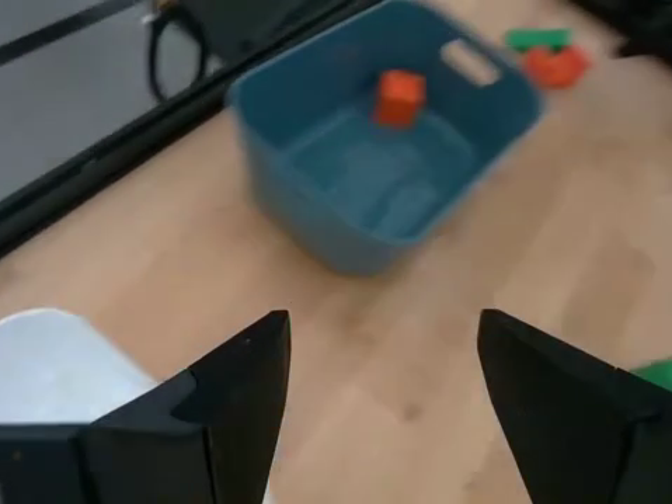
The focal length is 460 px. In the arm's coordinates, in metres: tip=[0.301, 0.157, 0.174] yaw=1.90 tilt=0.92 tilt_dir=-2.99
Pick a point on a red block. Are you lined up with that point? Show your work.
Red block: pixel (400, 97)
Spot straight below the gripper: (288, 450)
Error right in the image ≈ 0.068 m
Error up in the image ≈ 0.254 m
Image right, in the arm's axes = (cos(yaw), sin(yaw)) = (cos(1.90), sin(1.90)) = (-0.323, 0.946)
Image up, in the arm's axes = (-sin(yaw), cos(yaw)) = (-0.946, -0.323)
Move = error right × image right + error up × image up = 0.068 × (-0.323, 0.946) + 0.254 × (-0.946, -0.323) = (-0.262, -0.018) m
New position = tip + move = (0.301, 0.157) + (-0.262, -0.018) = (0.039, 0.139) m
Distance to move = √((-0.262)² + (-0.018)²) = 0.263 m
Lined up (within 0.02 m)? 0.263 ≥ 0.02, so no
